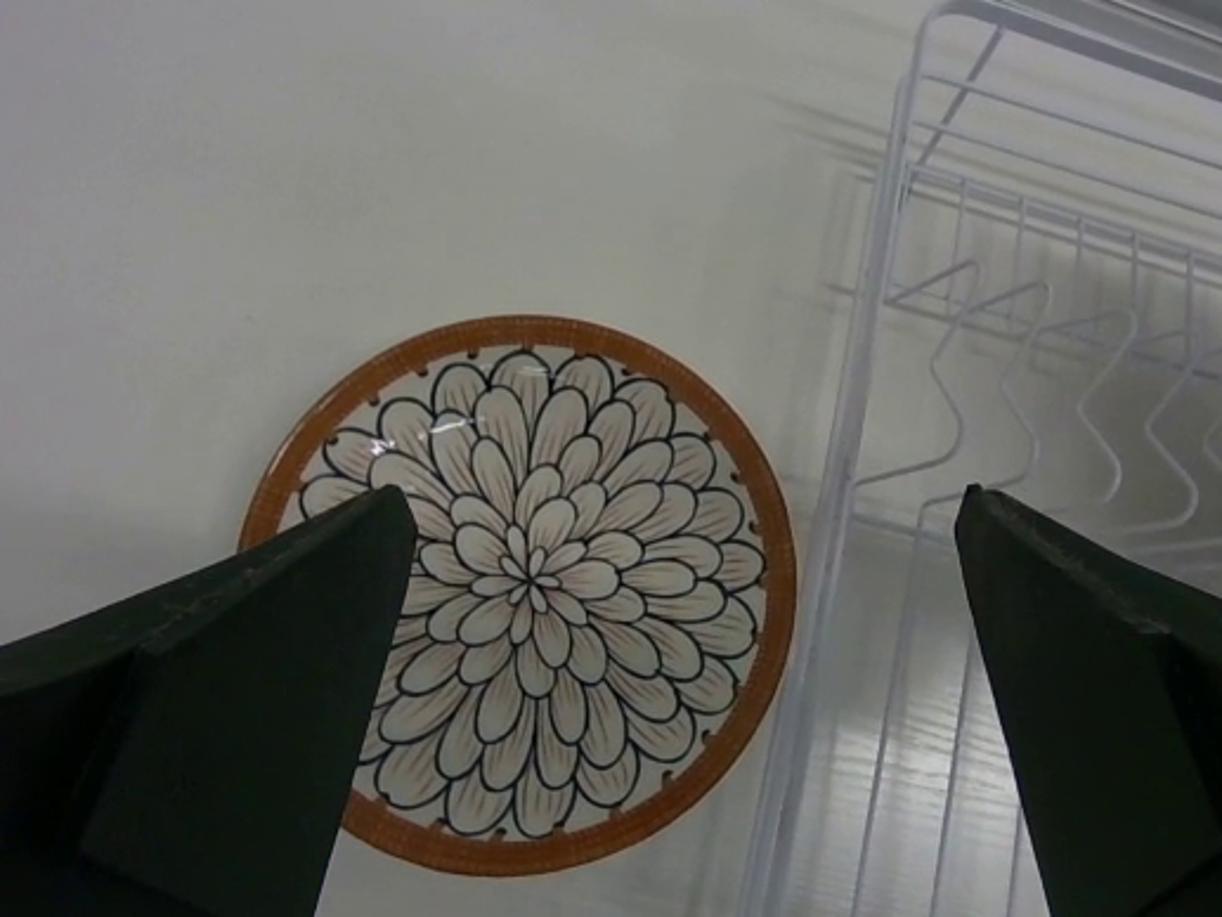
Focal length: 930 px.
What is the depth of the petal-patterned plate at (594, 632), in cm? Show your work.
Real size ≈ 20.4 cm
Edges: (440, 328), (630, 842)
Apparent size = √((630 − 440)² + (842 − 328)²) = 548 px
Distance = focal length × real size / apparent size = 930 × 20.4 / 548 = 34.6 cm
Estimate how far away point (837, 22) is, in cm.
48.7
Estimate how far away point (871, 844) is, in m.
0.370
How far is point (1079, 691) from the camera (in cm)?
10.0
